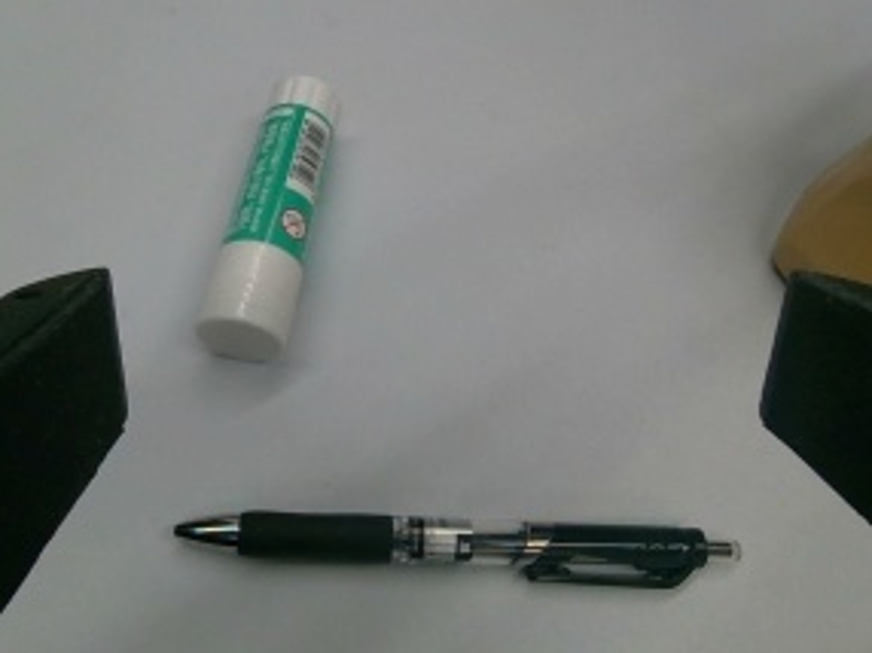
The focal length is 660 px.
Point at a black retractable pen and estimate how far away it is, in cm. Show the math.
Pixel: (455, 544)
Endpoints: (184, 537), (708, 558)
Apparent span = √((708 - 184)² + (558 - 537)²) = 524 px
Real span ≈ 13.8 cm
Distance from the camera = focal length · real span / apparent span = 660 · 13.8 / 524 = 17.4 cm
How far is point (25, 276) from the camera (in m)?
0.198
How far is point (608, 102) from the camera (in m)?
0.276
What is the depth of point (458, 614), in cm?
16.9
